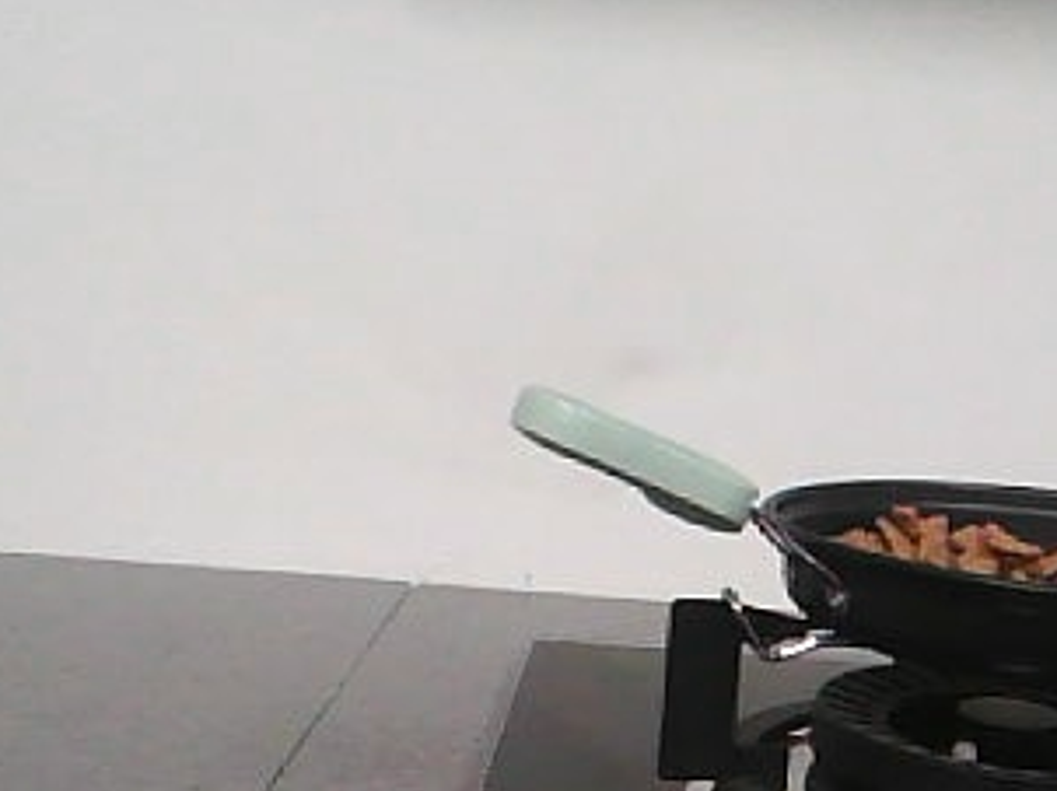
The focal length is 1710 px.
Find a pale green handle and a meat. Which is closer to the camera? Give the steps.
Pale green handle: at (638, 453), depth ≈ 40.2 cm
Meat: at (992, 547), depth ≈ 50.2 cm
Compare the depths: 40.2 < 50.2
Answer: pale green handle
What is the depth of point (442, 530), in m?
0.739
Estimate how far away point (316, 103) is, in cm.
68.8
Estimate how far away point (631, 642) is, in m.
0.672
